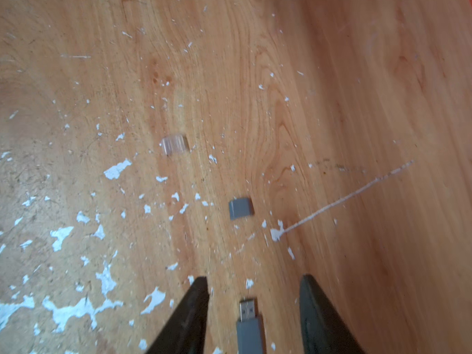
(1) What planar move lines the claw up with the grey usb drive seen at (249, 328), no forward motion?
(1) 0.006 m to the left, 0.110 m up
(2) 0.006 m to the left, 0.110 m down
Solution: (2) 0.006 m to the left, 0.110 m down
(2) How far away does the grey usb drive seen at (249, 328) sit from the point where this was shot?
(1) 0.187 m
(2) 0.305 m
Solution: (1) 0.187 m
